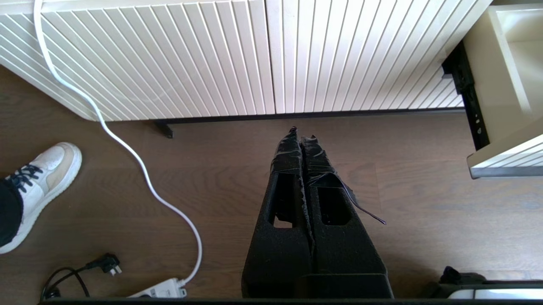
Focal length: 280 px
The straight-line distance between the ribbed panel @ x=255, y=54 and the wooden floor @ x=211, y=169 is 0.373 m.
The real-world distance between the spot at x=423, y=252 and the spot at x=474, y=66 is approximately 0.416 m.
The camera depth at the wooden floor @ x=211, y=169 is 0.731 m.
Between the spot at x=151, y=142 and the ribbed panel @ x=255, y=54, the one more in the foreground is the ribbed panel @ x=255, y=54.
The segment joining the spot at x=110, y=182 and the spot at x=151, y=142 has a length of 0.149 m.
Between the spot at x=173, y=234 and the spot at x=474, y=66, the nearer to the camera turns out to be the spot at x=474, y=66.
Measured from the camera, the spot at x=504, y=53 is 0.370 m away.
